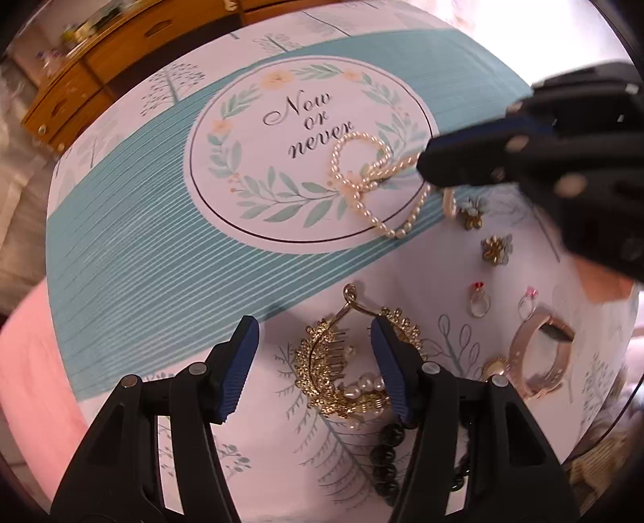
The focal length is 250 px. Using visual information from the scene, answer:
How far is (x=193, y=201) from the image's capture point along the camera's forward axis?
159 mm

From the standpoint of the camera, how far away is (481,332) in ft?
0.41

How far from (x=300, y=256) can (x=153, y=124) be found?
21.0 cm

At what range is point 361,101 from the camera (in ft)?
0.57

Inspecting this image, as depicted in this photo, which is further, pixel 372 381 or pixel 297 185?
pixel 297 185

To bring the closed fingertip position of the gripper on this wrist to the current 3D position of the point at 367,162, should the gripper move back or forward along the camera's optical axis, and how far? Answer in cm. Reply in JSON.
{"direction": "forward", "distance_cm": 2.8}

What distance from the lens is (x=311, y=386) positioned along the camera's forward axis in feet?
0.40

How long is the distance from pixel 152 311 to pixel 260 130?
0.16 meters

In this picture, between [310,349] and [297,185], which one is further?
[297,185]

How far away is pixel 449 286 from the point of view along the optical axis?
5.30 inches

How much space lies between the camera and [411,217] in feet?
0.48

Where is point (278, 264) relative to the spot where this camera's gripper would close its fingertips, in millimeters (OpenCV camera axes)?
(-22, -28, 14)

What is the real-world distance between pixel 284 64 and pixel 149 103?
16.2 cm

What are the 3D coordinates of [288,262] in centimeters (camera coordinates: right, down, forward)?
(-1.6, 0.6, 14.4)

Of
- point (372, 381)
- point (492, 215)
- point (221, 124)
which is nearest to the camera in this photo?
point (372, 381)

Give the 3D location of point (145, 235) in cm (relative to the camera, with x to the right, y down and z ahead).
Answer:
(-12.9, -1.4, 15.6)

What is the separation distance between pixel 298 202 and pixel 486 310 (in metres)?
0.14

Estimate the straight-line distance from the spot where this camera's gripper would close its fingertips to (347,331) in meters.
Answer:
0.02

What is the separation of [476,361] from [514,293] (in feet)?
0.18

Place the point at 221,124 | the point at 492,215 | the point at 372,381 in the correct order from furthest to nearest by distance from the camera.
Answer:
the point at 221,124
the point at 492,215
the point at 372,381

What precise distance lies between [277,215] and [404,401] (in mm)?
124

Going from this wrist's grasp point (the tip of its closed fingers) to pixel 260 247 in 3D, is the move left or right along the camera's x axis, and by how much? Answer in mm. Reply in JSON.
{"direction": "left", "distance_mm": 33}

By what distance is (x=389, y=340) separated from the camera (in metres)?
0.10

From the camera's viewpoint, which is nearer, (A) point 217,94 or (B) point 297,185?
(B) point 297,185

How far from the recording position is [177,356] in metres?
0.13

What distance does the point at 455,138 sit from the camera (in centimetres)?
7.8

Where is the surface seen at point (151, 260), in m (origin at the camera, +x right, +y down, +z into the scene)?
(-0.118, 0.005, 0.151)
